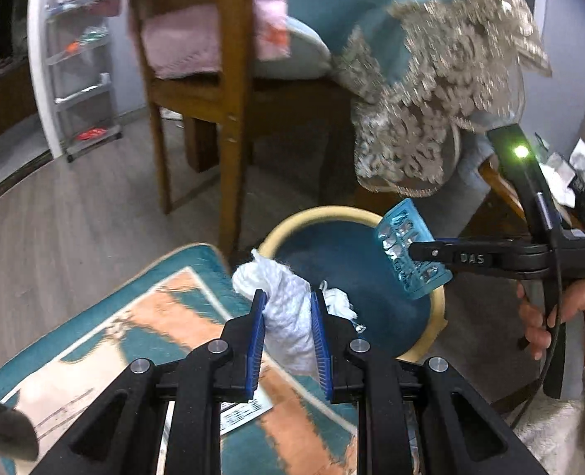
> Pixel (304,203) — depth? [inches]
32.4 in.
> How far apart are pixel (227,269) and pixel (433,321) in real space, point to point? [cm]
29.4 cm.
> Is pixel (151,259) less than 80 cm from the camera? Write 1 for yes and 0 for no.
1
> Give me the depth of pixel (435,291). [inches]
12.1 in.
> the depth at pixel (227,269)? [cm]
36.2 cm.
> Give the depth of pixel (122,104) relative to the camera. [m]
1.109 m.
